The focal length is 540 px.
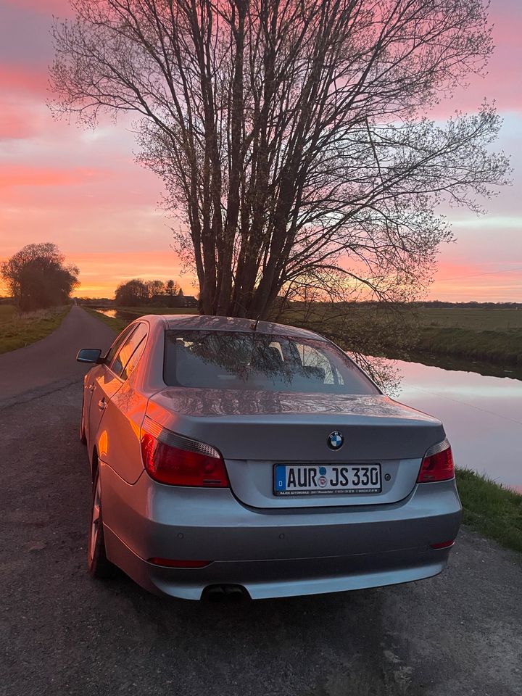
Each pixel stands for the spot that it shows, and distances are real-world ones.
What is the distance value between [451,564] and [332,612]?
125 centimetres

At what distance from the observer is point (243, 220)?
36.0 ft

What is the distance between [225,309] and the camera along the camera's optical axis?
12.3m

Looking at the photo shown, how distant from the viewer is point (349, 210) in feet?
36.6

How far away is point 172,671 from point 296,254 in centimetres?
981

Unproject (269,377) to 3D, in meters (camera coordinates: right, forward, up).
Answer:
(0.05, 3.38, -0.18)

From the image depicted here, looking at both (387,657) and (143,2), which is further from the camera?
(143,2)

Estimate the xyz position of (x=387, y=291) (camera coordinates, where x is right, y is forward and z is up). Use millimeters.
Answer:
(2693, 11438, 1196)

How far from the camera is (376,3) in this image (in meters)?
11.3

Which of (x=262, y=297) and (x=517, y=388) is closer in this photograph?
(x=262, y=297)

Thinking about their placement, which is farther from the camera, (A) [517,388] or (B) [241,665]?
(A) [517,388]

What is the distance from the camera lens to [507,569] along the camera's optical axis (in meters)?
3.86

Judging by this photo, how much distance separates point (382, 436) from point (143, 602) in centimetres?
166

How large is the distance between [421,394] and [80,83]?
516 inches

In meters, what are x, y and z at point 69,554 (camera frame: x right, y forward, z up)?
(-1.27, 3.57, -1.37)

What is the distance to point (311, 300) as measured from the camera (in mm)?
11945

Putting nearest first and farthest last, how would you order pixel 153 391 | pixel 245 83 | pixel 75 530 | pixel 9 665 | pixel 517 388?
1. pixel 9 665
2. pixel 153 391
3. pixel 75 530
4. pixel 245 83
5. pixel 517 388

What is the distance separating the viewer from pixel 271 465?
249cm

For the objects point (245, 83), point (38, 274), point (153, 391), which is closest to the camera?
point (153, 391)

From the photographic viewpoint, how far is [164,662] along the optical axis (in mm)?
2504

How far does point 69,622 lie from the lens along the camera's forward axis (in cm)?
279

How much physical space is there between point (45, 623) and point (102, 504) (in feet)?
2.10

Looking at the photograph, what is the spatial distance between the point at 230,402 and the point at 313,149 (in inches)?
360
